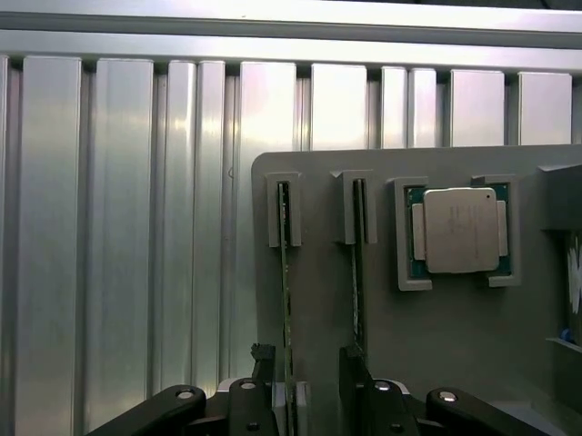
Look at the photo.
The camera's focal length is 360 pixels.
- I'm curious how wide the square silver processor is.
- 0.045 m
